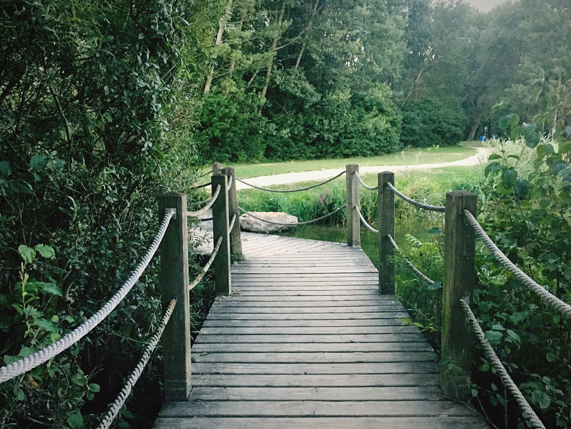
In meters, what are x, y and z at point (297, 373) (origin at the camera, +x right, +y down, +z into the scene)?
(0.08, 1.03, 3.24)

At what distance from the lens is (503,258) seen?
2350 mm

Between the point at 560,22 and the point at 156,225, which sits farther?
the point at 560,22

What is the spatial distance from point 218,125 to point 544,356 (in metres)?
21.0

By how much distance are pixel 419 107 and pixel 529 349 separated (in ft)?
119

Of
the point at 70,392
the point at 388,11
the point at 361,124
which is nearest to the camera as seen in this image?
the point at 70,392

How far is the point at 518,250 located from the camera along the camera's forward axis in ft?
10.3

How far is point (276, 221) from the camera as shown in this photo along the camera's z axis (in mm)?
9477

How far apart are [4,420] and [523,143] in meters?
7.17

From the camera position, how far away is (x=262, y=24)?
2445 centimetres

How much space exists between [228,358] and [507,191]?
7.06ft

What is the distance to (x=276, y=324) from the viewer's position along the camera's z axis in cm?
414

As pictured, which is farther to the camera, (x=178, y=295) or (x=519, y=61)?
(x=519, y=61)

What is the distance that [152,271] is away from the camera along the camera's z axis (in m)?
4.14

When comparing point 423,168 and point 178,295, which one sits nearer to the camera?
point 178,295

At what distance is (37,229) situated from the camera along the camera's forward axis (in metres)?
3.39

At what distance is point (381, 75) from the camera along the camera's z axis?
116ft

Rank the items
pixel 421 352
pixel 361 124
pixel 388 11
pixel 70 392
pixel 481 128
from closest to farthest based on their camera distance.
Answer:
pixel 70 392, pixel 421 352, pixel 361 124, pixel 388 11, pixel 481 128

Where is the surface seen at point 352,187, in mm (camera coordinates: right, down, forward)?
(885, -352, 6613)

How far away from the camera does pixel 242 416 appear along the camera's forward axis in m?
2.72

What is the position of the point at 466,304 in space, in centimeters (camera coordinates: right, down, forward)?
(100, 50, 276)

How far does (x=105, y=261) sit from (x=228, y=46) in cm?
1820

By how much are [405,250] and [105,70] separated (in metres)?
4.76
